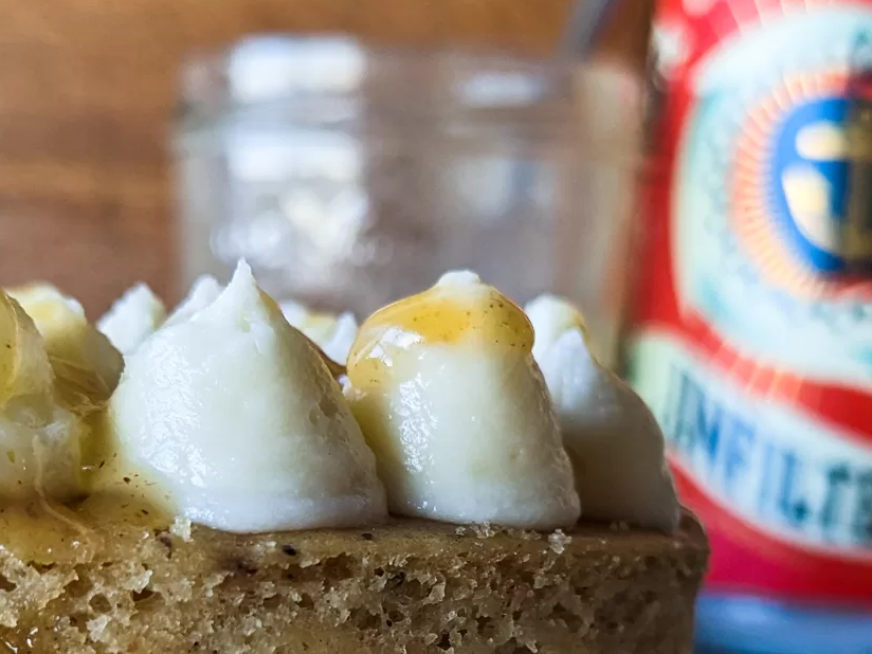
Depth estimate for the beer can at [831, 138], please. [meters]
Close to 0.373 meters.
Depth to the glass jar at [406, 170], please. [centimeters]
Close to 38.9 centimeters.
